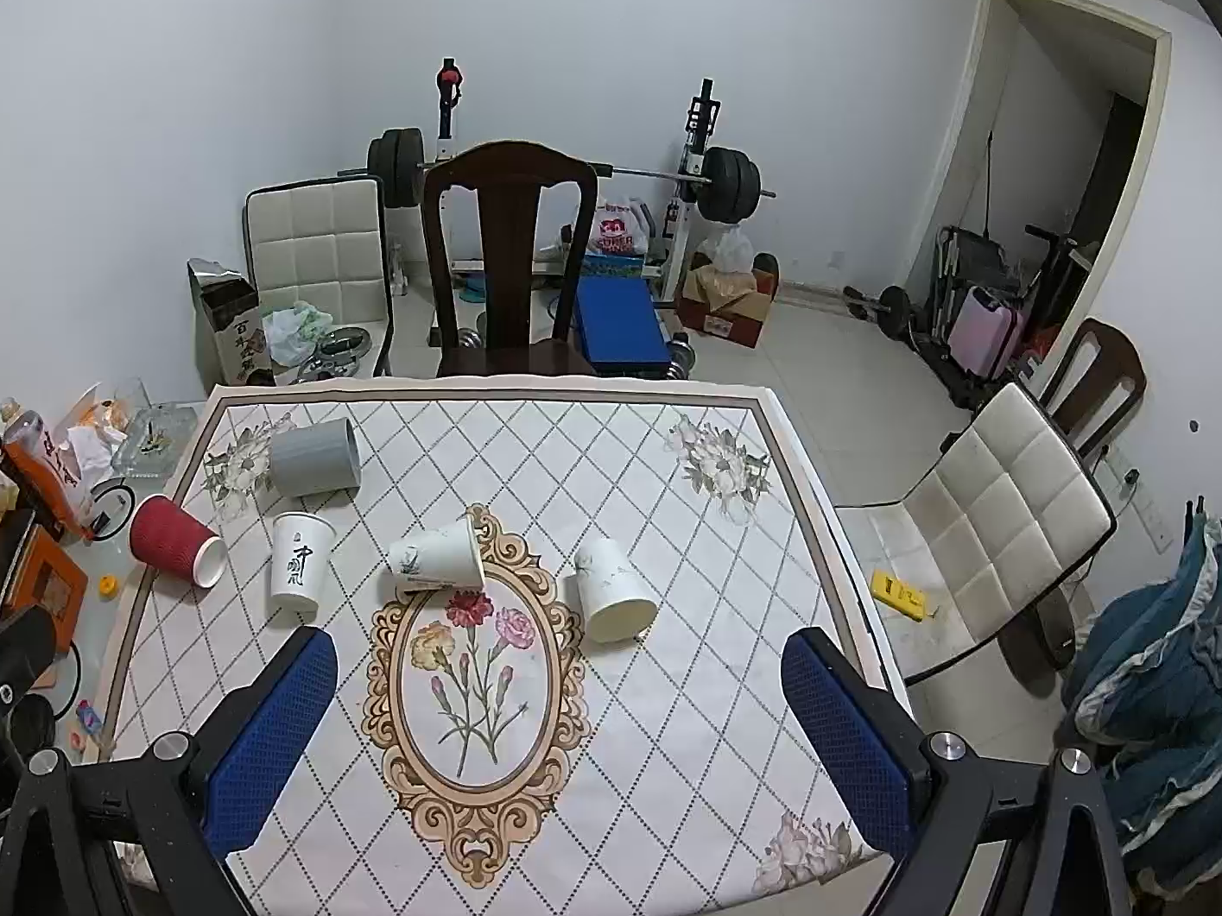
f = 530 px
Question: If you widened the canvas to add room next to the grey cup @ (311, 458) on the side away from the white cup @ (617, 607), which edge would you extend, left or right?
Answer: Left.

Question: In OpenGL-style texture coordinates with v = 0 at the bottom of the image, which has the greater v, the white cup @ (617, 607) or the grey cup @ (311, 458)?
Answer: The grey cup.

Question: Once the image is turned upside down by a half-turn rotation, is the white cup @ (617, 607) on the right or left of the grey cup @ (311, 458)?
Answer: Left.

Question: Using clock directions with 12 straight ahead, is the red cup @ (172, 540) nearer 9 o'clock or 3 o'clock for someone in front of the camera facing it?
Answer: 3 o'clock.

